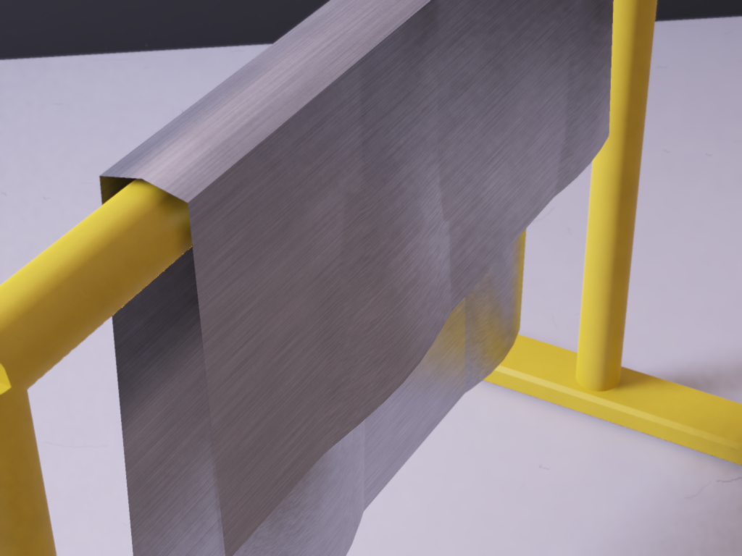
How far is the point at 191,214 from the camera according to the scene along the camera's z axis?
1.151 feet

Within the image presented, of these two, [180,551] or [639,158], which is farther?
[639,158]

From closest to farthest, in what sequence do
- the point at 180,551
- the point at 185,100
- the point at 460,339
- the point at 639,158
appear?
the point at 180,551 < the point at 460,339 < the point at 639,158 < the point at 185,100

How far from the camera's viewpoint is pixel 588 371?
718mm

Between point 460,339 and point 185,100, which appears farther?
point 185,100

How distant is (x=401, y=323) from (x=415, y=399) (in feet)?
0.413

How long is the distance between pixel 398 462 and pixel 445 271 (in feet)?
0.405

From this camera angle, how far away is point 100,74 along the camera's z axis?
1.005 metres

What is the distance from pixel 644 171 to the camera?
0.901 m

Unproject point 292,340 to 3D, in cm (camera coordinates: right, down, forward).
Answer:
(-2.0, 1.6, 40.9)

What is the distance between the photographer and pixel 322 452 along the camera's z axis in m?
0.444

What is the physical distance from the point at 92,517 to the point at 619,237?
254mm

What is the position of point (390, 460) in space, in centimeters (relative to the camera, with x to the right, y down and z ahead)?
(0.7, 6.6, 57.8)

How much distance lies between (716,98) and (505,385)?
316mm

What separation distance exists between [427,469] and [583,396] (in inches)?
3.19

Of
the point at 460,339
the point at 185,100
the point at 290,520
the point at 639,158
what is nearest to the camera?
the point at 290,520

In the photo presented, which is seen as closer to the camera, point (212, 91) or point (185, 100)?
point (212, 91)

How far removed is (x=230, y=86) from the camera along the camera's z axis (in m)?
0.390

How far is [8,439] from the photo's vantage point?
0.317 meters

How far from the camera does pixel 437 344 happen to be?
22.99 inches

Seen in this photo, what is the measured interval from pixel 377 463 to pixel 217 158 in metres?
0.230

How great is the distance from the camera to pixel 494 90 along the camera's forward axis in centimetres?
48.3

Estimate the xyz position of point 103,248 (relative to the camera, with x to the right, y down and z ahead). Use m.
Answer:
(-0.057, -0.006, 0.337)
